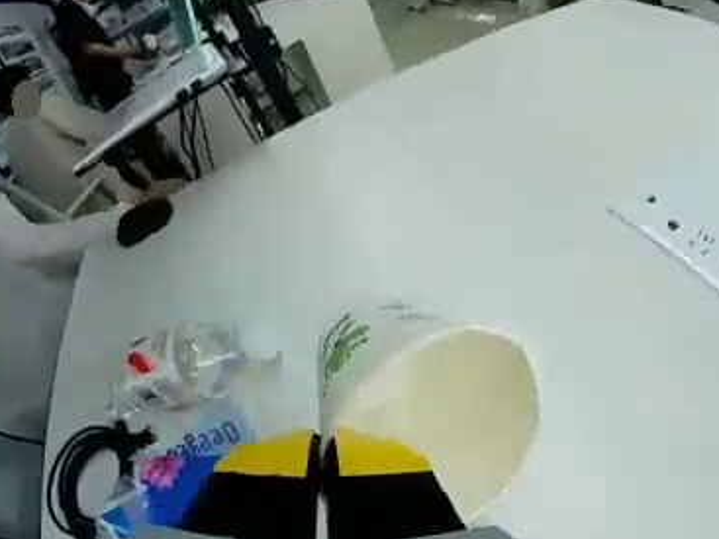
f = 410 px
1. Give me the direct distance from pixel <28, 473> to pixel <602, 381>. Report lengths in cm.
Best guess: 51.6 centimetres.
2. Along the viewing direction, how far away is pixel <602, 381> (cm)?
Looks like 21.3 centimetres.
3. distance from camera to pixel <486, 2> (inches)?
131.3 inches, roughly.
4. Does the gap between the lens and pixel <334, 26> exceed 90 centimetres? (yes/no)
yes
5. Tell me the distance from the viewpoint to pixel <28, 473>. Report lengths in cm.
Close to 29.0 centimetres.
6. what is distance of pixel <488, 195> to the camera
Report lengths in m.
0.360 metres, roughly.
